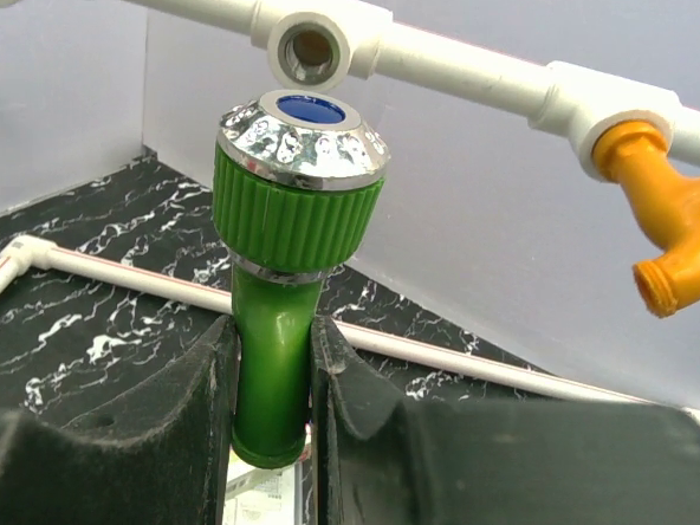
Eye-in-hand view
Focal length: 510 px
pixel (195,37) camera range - 737 mm.
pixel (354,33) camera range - 231 mm.
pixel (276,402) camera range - 128 mm.
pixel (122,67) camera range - 763 mm.
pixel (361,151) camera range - 108 mm.
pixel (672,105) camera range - 250 mm.
